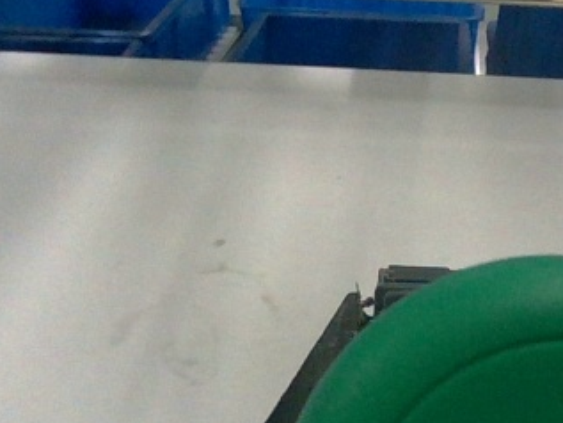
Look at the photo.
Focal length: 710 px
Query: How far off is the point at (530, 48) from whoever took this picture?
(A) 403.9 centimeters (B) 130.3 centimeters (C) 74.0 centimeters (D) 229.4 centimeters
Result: C
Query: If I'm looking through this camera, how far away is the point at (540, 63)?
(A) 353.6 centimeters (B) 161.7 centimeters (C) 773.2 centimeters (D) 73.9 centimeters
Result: D
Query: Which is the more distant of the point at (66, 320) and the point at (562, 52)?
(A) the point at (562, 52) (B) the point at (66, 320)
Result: A
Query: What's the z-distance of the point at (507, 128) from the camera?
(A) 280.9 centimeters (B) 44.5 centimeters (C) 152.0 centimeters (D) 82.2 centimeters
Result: B
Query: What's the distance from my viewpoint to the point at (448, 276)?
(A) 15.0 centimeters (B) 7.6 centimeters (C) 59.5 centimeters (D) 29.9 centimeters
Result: B
